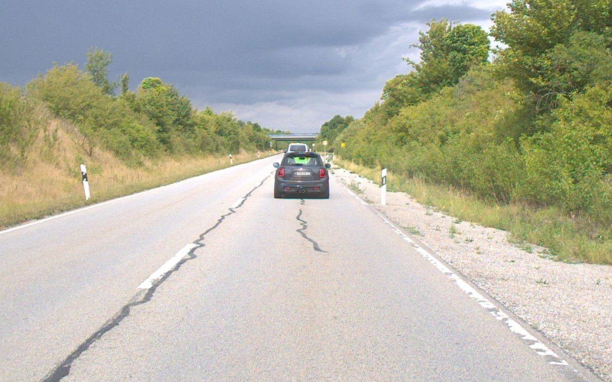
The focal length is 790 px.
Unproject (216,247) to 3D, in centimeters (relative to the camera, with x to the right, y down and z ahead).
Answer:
(-141, 84, 1257)

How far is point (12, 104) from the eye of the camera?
31.7 meters

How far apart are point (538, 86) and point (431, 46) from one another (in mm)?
34377

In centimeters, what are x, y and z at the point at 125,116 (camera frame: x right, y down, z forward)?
(-1328, -524, 5821)

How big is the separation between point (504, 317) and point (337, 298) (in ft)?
5.86

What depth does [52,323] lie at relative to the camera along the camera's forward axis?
7.07 meters

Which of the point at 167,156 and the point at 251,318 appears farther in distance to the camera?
the point at 167,156

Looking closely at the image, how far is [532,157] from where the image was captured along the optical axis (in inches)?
761

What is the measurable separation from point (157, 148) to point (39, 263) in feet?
150

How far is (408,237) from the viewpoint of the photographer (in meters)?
14.0

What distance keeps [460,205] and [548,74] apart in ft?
15.2

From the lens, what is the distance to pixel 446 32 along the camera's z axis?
190ft

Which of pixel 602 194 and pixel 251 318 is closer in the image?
pixel 251 318

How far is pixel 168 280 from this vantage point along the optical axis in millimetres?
9263

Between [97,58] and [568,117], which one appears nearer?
[568,117]

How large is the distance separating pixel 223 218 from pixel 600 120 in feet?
31.0

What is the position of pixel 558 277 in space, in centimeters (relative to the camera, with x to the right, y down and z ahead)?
(331, 108, 1042)

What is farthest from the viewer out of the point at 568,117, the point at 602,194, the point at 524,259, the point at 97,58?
the point at 97,58

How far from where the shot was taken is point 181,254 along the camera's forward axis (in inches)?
460

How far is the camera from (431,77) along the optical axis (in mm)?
57870

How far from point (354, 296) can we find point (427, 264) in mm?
2543

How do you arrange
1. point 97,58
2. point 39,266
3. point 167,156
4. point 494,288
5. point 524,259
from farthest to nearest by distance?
point 167,156, point 97,58, point 524,259, point 39,266, point 494,288

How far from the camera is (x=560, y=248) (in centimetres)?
1416
